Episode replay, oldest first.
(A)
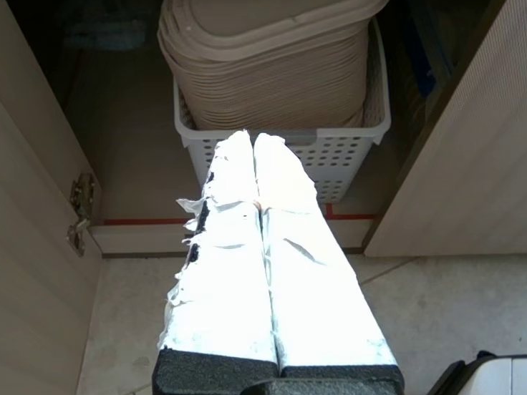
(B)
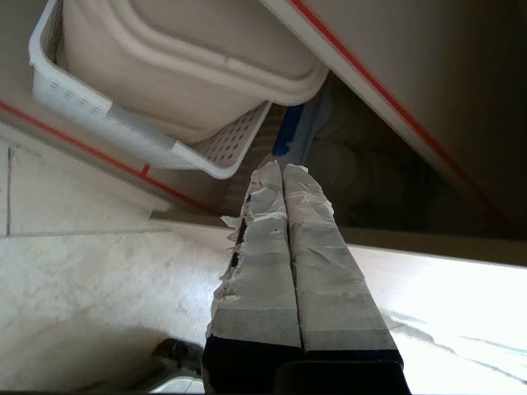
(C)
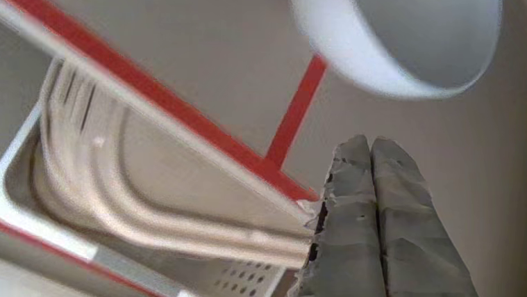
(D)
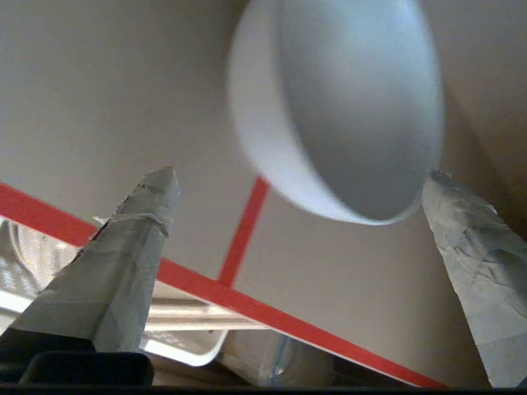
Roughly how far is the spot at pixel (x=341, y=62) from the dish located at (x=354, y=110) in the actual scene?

Estimated: 2.4 centimeters.

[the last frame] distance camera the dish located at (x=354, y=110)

Around 17.9 centimeters.

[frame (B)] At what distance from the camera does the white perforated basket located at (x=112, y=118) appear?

Approximately 40.0 centimeters.

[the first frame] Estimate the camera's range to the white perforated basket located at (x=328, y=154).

Roughly 60.4 centimeters from the viewpoint.

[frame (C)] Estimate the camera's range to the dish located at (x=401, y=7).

Depth: 21.9 centimeters.

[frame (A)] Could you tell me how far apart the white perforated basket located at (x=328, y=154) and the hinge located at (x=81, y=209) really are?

I'd say 33.3 centimeters.

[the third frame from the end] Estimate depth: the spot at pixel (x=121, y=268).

Around 65.8 centimeters.

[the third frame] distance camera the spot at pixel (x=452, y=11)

The spot at pixel (x=452, y=11) sits about 21.3 centimeters away.

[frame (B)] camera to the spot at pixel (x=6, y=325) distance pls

Roughly 54.7 centimeters from the viewpoint.

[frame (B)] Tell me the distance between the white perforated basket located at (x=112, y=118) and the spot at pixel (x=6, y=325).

It comes to 39.3 centimeters.

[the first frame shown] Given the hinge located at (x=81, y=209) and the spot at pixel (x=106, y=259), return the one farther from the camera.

the spot at pixel (x=106, y=259)

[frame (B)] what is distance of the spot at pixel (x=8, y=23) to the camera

The spot at pixel (x=8, y=23) sits about 48.5 centimeters away.

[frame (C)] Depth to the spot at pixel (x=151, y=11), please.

About 17.8 centimeters from the camera.

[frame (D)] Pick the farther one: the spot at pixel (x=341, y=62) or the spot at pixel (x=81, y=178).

The spot at pixel (x=341, y=62).

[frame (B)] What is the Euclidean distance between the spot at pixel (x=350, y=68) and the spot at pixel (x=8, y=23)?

roughly 47.8 centimeters

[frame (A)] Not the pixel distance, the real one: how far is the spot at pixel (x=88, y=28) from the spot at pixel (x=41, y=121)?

roughly 47.9 centimeters

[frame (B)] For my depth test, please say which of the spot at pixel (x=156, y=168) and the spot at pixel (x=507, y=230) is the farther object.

Farther: the spot at pixel (x=156, y=168)

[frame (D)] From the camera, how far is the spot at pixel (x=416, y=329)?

I'd estimate 28.1 centimeters.

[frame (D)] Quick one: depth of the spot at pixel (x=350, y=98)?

Roughly 17.8 centimeters.

